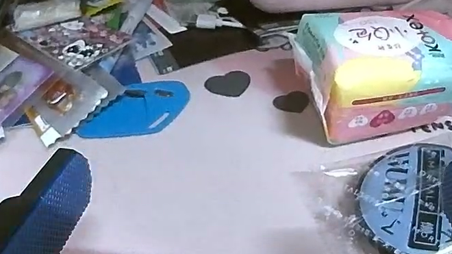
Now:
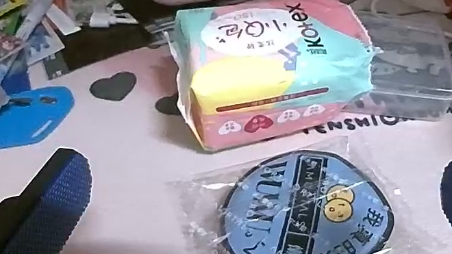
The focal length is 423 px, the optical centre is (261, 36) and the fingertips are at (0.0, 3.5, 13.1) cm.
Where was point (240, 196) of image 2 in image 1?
[373, 181]
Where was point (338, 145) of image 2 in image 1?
[447, 141]
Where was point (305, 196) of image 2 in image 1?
[430, 180]
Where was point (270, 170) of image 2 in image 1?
[396, 159]
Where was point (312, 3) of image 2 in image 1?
[423, 15]
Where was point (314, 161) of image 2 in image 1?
[433, 152]
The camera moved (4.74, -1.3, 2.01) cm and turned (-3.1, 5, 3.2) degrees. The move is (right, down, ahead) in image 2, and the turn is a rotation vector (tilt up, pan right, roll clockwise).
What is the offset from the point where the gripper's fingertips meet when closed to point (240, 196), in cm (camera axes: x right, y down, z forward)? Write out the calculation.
In image 1: (373, 181)
Lens distortion: too large to triangulate
Depth ≈ 16.9 cm
Right of the camera ≈ -0.9 cm
Down from the camera ≈ 6.7 cm
Offset = (right, down, depth) − fingertips = (-0.9, 6.7, 16.9) − (0.0, 3.5, 13.1) = (-0.9, 3.2, 3.8) cm
Between the fingers? no
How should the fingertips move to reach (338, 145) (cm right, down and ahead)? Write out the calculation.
In image 1: (447, 141)
Lens distortion: too large to triangulate
Depth ≈ 19.8 cm
Right of the camera ≈ 3.8 cm
Down from the camera ≈ 5.3 cm
Offset = (right, down, depth) − fingertips = (3.8, 5.3, 19.8) − (0.0, 3.5, 13.1) = (3.8, 1.8, 6.7) cm
Between the fingers? no
